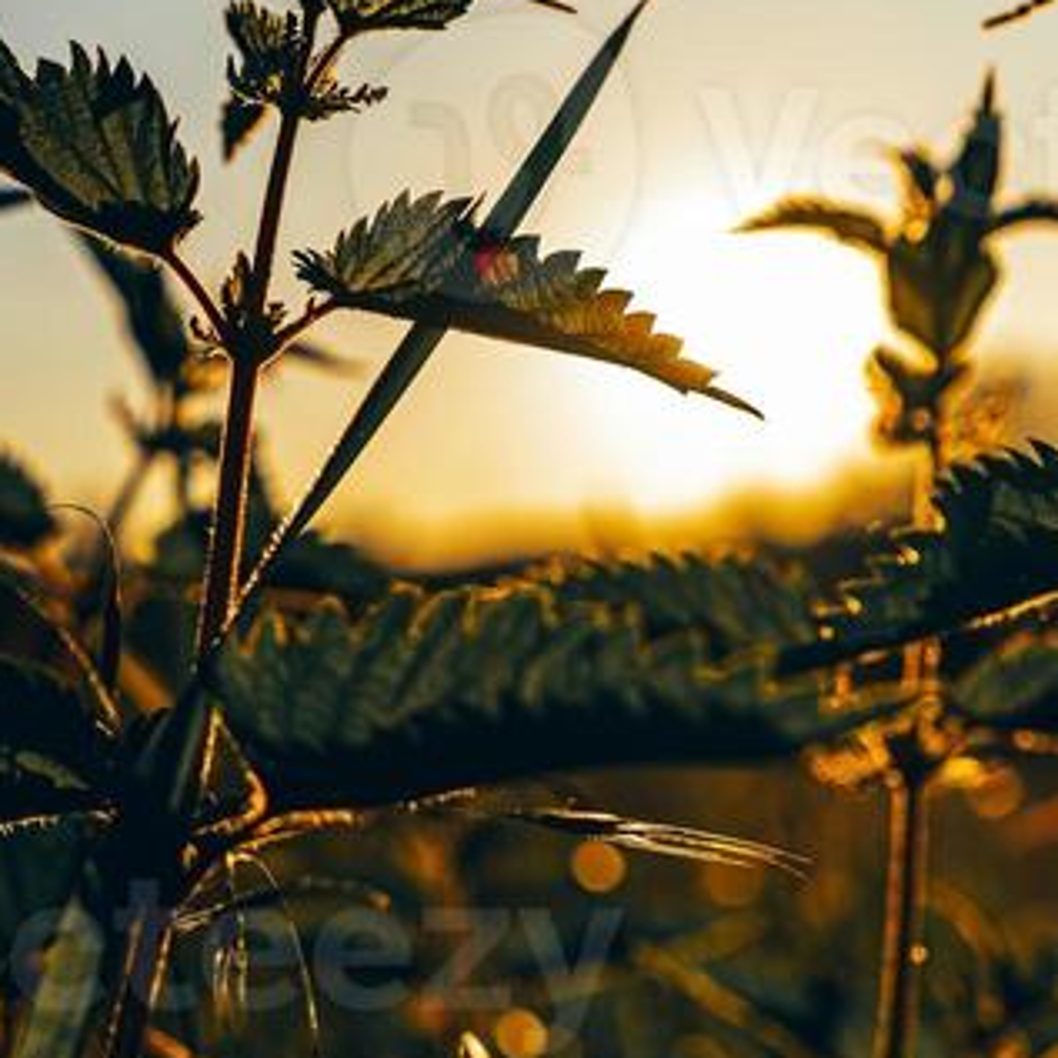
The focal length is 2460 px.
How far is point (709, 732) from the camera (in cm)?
30.8
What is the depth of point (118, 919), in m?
0.36
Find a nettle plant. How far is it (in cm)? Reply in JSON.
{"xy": [248, 672], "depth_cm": 33.7}
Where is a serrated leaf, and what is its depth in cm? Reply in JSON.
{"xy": [485, 695], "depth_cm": 32.6}
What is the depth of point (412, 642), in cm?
33.9
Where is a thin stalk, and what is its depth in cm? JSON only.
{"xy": [158, 889], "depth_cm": 35.2}
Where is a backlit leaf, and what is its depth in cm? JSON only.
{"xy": [8, 111], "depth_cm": 37.8}
